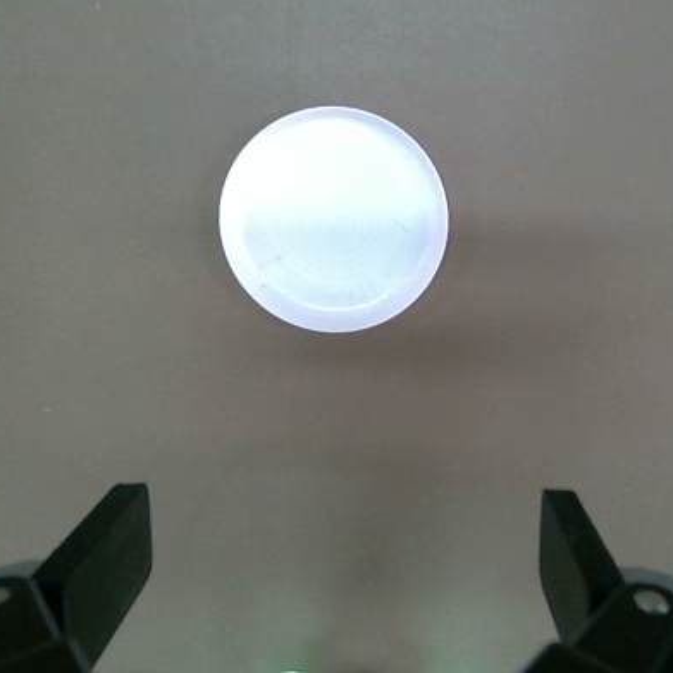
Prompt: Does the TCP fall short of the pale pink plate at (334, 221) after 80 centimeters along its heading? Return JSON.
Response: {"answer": false}

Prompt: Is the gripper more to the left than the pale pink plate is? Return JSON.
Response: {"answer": false}

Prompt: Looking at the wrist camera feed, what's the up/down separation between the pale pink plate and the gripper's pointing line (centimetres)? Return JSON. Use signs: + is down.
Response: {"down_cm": -4.9}

